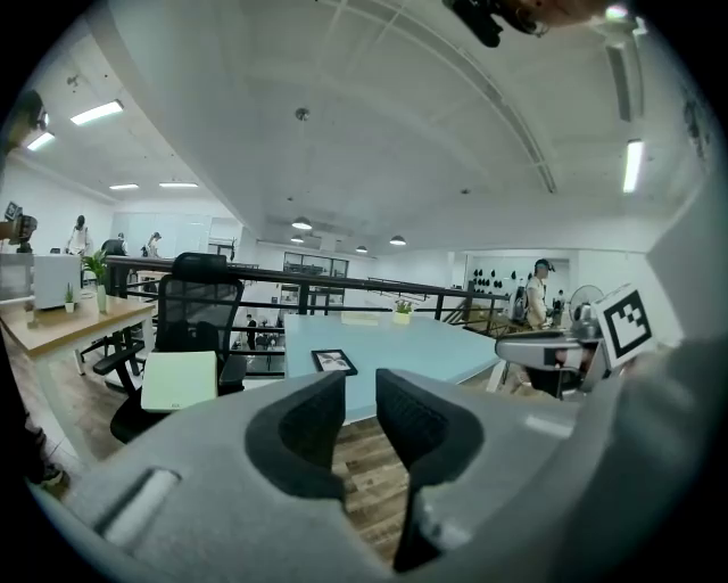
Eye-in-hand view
Query: Does pixel (240, 352) or pixel (314, 241) sit farther from the camera?
Result: It's pixel (314, 241).
Query: Does pixel (324, 182) or pixel (491, 280) sit farther from the camera?
Result: It's pixel (491, 280).
Query: Does pixel (224, 170) or pixel (290, 347) sit farther from the camera?
Result: It's pixel (224, 170).
Query: Determine the distance from pixel (224, 170) to pixel (240, 352). Use metres.
Result: My estimate is 2.72 m.
Query: Need depth of pixel (389, 158) from the camera. Use metres.
Result: Pixel (389, 158) sits about 2.86 m away.
